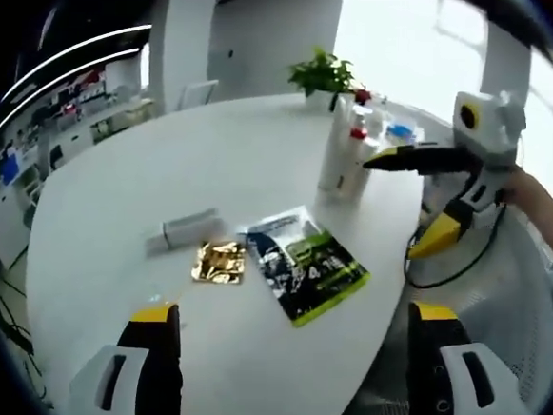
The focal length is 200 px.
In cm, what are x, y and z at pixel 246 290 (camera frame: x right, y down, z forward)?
(-3.4, 9.2, 21.1)

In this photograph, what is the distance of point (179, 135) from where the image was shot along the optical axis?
595mm

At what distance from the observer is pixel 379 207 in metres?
0.350

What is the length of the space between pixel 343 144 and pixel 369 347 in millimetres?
266

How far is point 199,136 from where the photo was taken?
582 millimetres

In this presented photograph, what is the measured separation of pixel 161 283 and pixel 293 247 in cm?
17.6

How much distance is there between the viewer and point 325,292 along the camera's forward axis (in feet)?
0.690

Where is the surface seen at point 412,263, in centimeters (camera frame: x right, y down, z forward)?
(20.4, 8.1, 24.5)

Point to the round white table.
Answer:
(106, 186)

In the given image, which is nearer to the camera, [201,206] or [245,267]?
[245,267]

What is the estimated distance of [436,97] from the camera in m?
1.453

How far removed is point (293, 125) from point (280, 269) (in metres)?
0.625

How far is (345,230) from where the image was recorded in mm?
294

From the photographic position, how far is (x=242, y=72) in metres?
2.540

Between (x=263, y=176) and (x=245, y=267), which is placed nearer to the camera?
(x=245, y=267)

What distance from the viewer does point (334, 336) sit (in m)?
0.171

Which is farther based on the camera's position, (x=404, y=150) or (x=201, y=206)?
(x=201, y=206)

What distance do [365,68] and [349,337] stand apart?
2.563 m
